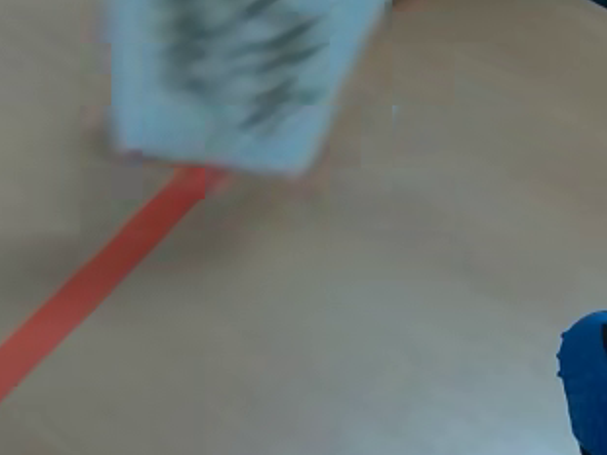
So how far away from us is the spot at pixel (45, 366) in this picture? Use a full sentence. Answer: The depth of the spot at pixel (45, 366) is 350 mm.
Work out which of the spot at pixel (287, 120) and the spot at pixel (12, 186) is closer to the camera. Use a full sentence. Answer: Between the spot at pixel (287, 120) and the spot at pixel (12, 186), the one more in the foreground is the spot at pixel (287, 120).
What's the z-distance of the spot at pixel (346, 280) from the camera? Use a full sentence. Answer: The depth of the spot at pixel (346, 280) is 402 mm.
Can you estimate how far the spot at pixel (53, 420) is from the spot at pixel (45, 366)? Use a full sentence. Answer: The estimated distance from the spot at pixel (53, 420) to the spot at pixel (45, 366) is 28 mm.
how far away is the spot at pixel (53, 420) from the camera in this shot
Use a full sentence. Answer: The distance from the camera to the spot at pixel (53, 420) is 334 mm.
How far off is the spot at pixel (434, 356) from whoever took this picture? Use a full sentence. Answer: The spot at pixel (434, 356) is at a depth of 381 mm.
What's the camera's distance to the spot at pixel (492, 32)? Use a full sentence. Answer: The estimated depth of the spot at pixel (492, 32) from the camera is 552 mm.
